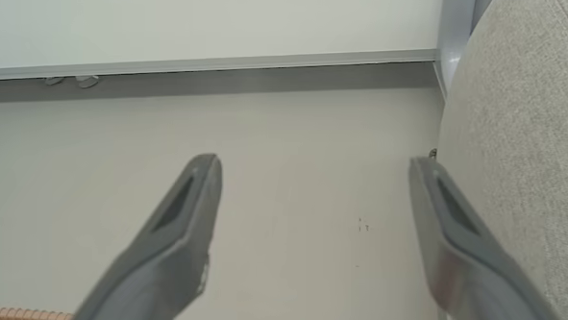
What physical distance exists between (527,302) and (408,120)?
609mm

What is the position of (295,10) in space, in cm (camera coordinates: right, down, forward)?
(1.7, -20.1, 62.4)

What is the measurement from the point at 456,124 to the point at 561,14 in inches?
4.38

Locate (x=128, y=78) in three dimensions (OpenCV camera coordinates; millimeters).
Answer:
(-266, -140, 811)

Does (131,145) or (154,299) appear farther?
(131,145)

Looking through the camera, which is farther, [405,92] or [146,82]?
[146,82]

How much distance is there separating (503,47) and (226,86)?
542 mm

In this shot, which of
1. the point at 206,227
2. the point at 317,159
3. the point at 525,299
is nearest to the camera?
the point at 525,299

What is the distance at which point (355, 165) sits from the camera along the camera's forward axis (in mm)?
612

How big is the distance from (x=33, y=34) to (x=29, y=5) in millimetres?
48

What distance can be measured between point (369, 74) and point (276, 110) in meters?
0.164

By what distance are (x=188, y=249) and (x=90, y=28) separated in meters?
0.664

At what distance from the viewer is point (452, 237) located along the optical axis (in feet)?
0.270

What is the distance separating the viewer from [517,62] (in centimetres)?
25.4

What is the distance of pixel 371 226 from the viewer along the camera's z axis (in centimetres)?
54.3

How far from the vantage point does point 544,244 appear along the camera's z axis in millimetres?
193

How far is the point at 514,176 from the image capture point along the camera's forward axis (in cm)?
22.6

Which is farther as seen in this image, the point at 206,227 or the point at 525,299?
the point at 206,227

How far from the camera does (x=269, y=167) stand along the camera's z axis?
0.628 m

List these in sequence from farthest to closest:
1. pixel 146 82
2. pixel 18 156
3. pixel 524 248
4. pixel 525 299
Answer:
pixel 146 82 → pixel 18 156 → pixel 524 248 → pixel 525 299

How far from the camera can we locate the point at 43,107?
780 mm

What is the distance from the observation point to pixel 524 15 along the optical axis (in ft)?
0.883

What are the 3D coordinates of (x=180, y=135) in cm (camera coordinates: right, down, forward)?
(-15.0, -3.6, 69.4)
